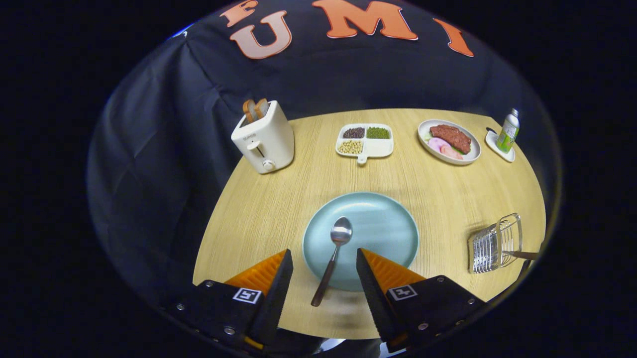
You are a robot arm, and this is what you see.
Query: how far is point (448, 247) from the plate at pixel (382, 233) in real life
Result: roughly 0.135 m
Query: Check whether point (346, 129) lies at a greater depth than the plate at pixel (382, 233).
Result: yep
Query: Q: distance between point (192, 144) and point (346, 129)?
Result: roughly 0.817 m
